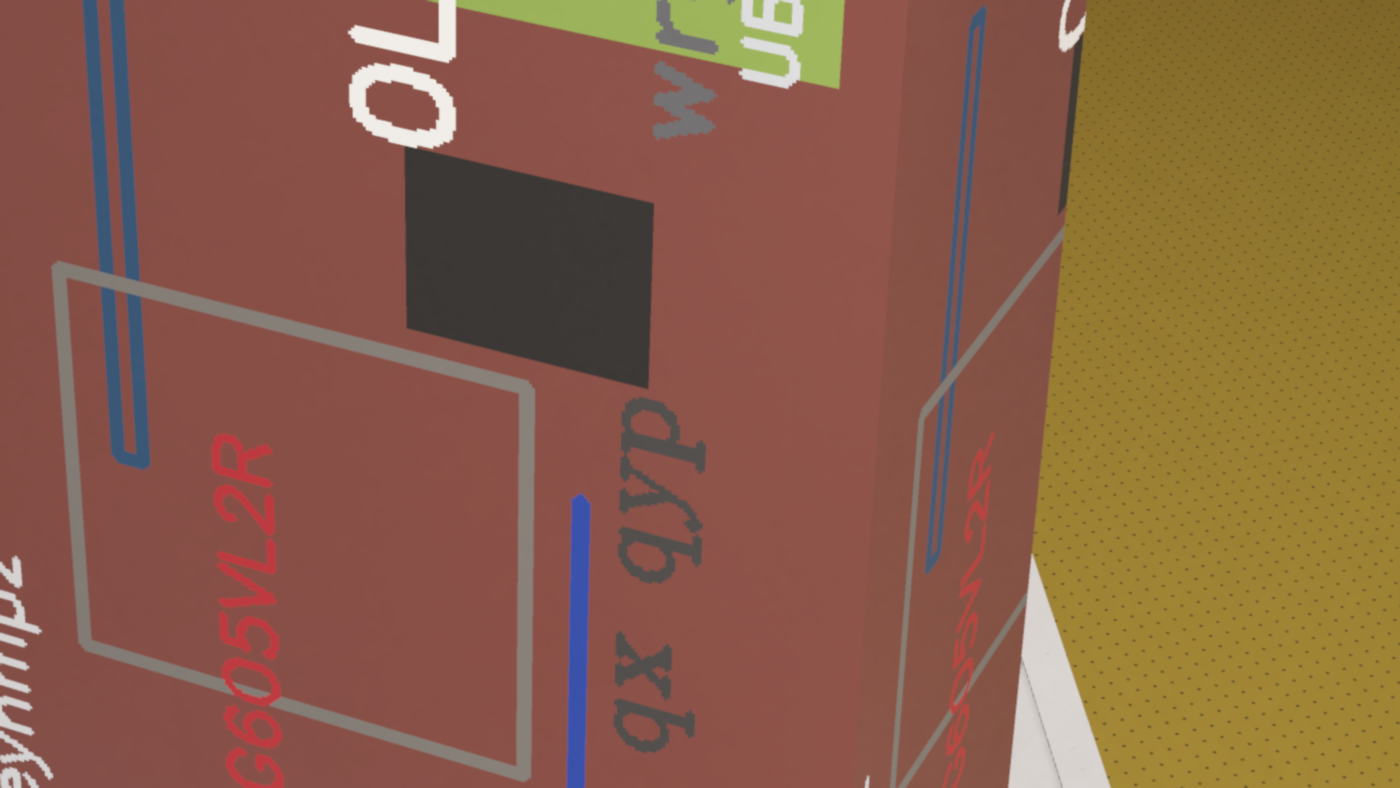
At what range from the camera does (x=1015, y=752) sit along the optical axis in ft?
1.87

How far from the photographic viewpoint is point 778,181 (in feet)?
1.10

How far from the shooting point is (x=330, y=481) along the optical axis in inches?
14.94

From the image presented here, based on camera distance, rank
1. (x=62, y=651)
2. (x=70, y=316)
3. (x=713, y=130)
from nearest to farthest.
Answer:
(x=713, y=130) → (x=70, y=316) → (x=62, y=651)

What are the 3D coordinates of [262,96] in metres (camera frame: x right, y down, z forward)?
(-0.047, -0.032, 0.359)

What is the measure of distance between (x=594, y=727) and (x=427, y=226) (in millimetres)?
63

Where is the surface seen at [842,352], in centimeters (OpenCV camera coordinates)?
(1.5, -0.4, 34.3)

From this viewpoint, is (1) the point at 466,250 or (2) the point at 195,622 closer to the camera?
(1) the point at 466,250

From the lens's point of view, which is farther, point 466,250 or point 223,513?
point 223,513

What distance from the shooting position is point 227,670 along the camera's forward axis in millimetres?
400

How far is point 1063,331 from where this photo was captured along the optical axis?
10.482 feet

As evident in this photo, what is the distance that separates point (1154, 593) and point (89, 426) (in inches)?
96.98

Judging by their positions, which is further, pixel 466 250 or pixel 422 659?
pixel 422 659

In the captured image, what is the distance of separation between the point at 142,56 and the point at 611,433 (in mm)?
65

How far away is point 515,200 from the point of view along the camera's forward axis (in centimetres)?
35.1

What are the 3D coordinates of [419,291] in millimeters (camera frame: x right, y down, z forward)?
(-30, -11, 362)

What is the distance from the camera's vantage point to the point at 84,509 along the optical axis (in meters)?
0.40

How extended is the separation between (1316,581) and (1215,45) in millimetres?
1105

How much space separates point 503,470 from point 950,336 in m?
0.05

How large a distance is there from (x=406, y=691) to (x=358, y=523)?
0.073 ft

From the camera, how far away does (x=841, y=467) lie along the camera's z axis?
0.35 meters

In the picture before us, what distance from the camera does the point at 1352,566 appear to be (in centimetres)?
285.3

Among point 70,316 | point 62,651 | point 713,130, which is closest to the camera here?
point 713,130
